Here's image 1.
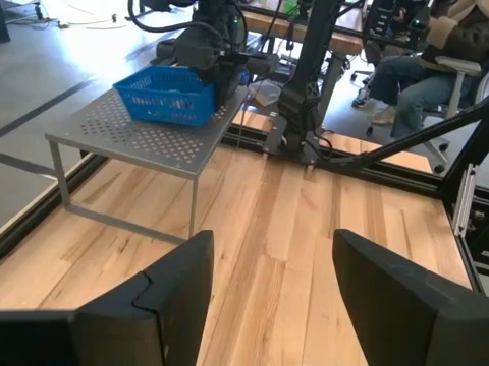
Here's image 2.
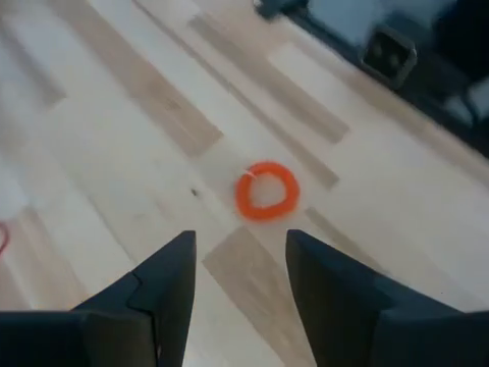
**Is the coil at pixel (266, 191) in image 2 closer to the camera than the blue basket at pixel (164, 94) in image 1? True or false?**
true

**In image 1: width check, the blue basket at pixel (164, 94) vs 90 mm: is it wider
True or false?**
true

